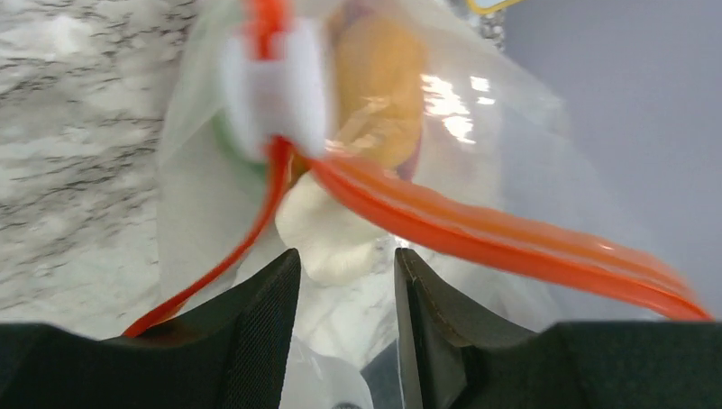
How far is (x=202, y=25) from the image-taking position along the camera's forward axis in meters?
0.23

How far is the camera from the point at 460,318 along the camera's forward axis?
8.0cm

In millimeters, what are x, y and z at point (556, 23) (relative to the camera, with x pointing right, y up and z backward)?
(257, 237, -507)

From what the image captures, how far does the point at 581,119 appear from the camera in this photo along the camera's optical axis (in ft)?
1.72

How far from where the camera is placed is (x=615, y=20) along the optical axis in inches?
18.31

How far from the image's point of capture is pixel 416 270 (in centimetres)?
11.5

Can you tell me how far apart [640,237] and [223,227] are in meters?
0.54

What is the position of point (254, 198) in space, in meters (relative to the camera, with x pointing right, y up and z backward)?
(-0.074, 0.004, -0.272)

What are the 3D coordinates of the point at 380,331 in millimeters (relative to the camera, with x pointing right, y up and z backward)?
(21, -135, -411)

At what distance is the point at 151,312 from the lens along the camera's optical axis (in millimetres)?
235

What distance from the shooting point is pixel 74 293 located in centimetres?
20.2

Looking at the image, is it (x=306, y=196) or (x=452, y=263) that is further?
(x=452, y=263)

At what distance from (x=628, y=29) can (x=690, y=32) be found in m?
0.06

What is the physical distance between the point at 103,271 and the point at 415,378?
0.622 ft

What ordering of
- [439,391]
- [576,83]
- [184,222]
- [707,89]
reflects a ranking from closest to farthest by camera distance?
[439,391] < [184,222] < [707,89] < [576,83]

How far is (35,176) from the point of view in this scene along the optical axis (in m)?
0.18

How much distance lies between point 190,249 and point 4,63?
0.411 feet

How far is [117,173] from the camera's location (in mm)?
207

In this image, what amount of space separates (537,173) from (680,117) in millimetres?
183

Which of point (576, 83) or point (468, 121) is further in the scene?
point (576, 83)

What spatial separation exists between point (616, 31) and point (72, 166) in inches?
22.20

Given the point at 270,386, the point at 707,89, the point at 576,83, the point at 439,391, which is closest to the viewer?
the point at 439,391

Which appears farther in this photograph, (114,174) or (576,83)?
(576,83)
